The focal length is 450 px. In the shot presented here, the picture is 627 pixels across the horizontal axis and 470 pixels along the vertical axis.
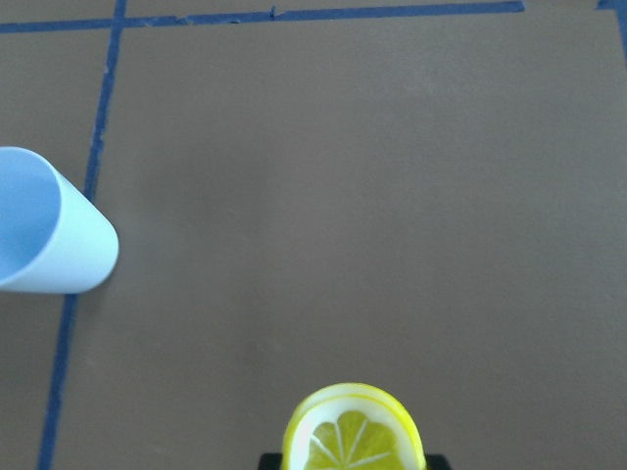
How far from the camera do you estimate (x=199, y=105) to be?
1.123ft

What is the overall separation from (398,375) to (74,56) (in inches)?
13.62

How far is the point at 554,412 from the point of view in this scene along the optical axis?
265mm

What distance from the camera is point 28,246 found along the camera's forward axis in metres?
0.294

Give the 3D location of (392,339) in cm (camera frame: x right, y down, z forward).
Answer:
(4.9, 6.6, 28.4)

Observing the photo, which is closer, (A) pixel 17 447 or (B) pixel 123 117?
(A) pixel 17 447

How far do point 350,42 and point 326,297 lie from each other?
0.645ft

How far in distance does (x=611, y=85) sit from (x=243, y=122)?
26.6 centimetres

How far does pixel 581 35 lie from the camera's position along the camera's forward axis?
334 mm

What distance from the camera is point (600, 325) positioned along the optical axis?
0.277m

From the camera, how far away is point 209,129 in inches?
13.22

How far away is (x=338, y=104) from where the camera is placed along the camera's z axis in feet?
1.094

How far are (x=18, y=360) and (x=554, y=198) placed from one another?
1.215ft

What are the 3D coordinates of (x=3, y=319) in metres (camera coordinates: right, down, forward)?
(-0.211, 0.058, 0.305)

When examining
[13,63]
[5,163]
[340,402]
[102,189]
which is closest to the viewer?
[340,402]

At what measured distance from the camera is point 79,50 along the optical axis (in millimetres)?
365

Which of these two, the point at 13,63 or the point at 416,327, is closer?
the point at 416,327

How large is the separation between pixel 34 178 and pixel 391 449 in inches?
9.86

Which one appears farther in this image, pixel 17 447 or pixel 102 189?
pixel 102 189

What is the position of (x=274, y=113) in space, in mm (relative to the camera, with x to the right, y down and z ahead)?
(-30, -89, 336)

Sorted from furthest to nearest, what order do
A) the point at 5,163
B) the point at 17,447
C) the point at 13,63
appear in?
the point at 13,63, the point at 17,447, the point at 5,163

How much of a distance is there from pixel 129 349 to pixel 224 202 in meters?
0.115

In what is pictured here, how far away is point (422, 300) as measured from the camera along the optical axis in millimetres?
289
